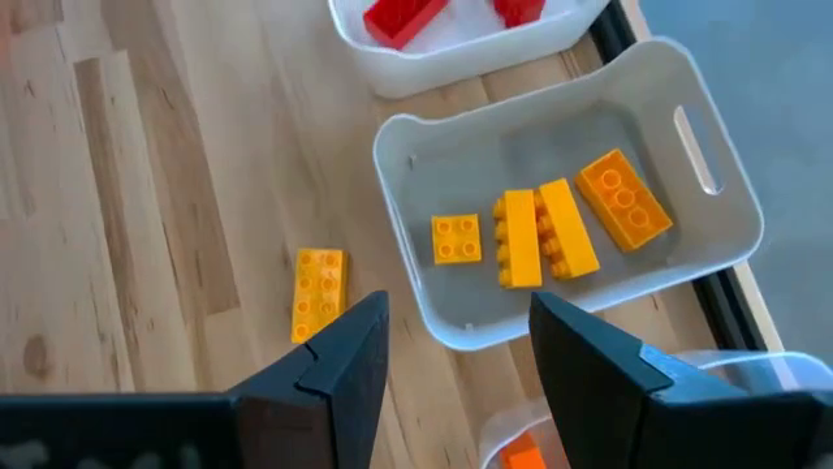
Question: If the red block @ (395, 21) were pushed sideways until it fit snugly against the yellow brick @ (568, 252), which way would it travel in the photo, right or left?
Answer: right

Question: Scanning the photo bottom row first and moving up, which gets encountered later, the red block @ (395, 21) or the small yellow-orange plastic brick @ (456, 228)?
Answer: the red block

Question: Compared with the red block @ (395, 21), does the yellow-orange block @ (626, 206) have more room between it and the photo's bottom edge?
Answer: no

Question: Suppose the yellow brick @ (568, 252) stays put and the gripper edges left from the camera's view. Does the gap between them shrink?
Answer: no

Question: Seen from the camera, does reaching the yellow-orange block @ (626, 206) from its right put the hand between the small yellow-orange plastic brick @ (456, 228) and the yellow-orange block @ (626, 206)?
Answer: no

Question: Would the yellow-orange block @ (626, 206) appear on the right or left if this photo were shown unmirrored?
Answer: right

